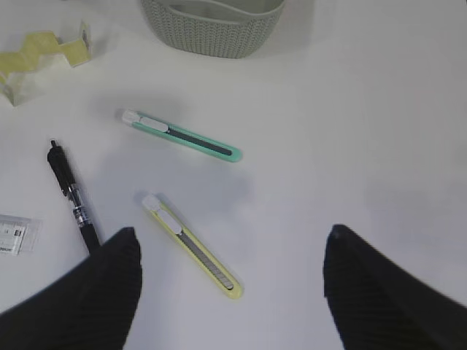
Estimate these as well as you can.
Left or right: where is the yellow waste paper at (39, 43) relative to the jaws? left
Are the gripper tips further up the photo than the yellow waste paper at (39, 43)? no
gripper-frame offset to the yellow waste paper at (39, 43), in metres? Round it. left by 0.19 m, up by 0.03 m, forward by 0.30 m
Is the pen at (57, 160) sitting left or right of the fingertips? left
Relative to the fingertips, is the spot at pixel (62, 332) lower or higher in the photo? lower
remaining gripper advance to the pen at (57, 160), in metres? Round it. 0.22 m
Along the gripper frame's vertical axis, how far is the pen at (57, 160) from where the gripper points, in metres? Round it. down by 0.07 m
